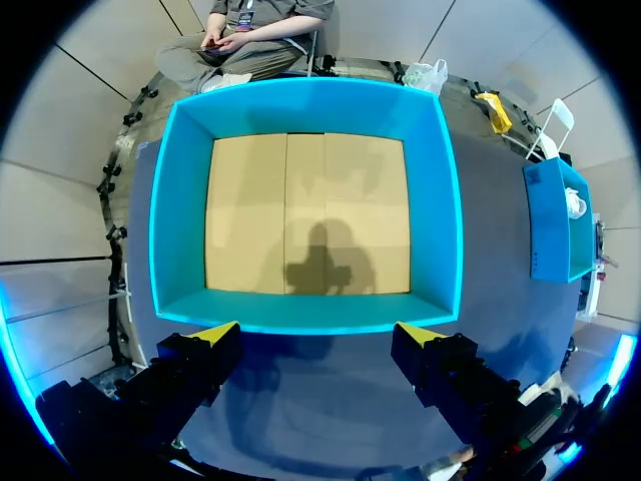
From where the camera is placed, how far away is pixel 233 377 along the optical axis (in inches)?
13.36

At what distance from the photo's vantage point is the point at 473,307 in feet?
1.132

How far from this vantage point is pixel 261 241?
0.337 metres

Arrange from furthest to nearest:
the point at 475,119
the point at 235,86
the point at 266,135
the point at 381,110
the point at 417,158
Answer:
the point at 475,119 → the point at 266,135 → the point at 417,158 → the point at 381,110 → the point at 235,86

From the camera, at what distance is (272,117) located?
0.938 ft

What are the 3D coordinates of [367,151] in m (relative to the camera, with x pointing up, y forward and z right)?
(0.163, 0.338, 0.085)

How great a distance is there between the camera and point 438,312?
0.732 ft

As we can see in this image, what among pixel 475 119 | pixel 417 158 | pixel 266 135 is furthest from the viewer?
pixel 475 119

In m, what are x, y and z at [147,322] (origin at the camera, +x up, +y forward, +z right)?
(-0.172, 0.337, -0.384)

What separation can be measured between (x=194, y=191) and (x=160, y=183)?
8.8 centimetres

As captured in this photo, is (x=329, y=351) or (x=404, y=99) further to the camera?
(x=329, y=351)

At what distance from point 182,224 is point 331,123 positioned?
0.926 ft

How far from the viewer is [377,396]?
34.2 cm

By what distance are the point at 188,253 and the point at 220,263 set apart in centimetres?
6.3

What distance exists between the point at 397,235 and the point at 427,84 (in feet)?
4.706

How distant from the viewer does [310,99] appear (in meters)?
0.244

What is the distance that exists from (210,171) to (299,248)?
0.217m

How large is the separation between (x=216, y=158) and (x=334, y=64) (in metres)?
1.446

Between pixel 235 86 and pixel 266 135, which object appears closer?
pixel 235 86

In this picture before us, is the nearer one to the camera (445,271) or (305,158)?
(445,271)

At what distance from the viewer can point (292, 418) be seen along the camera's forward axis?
34.0 cm

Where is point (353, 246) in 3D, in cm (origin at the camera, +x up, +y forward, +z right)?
(-0.1, 33.9, 5.6)

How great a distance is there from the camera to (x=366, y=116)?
27.9 centimetres
